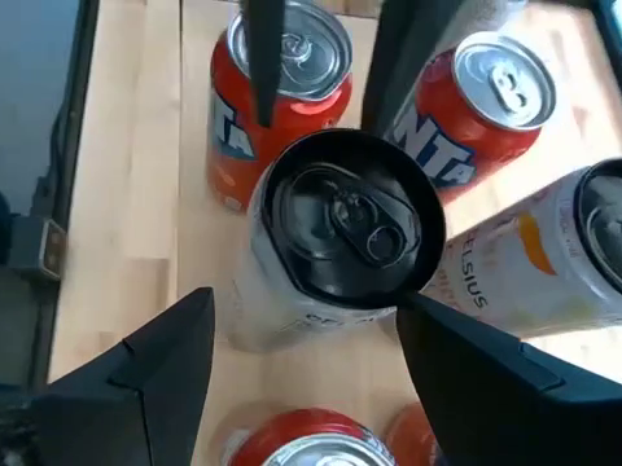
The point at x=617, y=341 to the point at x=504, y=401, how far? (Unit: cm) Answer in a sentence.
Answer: The point at x=617, y=341 and the point at x=504, y=401 are 54.8 centimetres apart.
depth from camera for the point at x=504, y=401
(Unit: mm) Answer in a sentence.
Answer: The distance from the camera to the point at x=504, y=401 is 68 millimetres.
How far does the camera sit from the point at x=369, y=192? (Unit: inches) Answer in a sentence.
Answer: The camera sees the point at x=369, y=192 at a depth of 4.9 inches.
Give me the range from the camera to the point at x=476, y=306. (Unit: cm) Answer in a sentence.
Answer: The estimated depth of the point at x=476, y=306 from the camera is 19.0 centimetres.
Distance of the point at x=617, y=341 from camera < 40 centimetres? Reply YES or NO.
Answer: NO
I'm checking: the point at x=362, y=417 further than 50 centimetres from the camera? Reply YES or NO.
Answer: NO
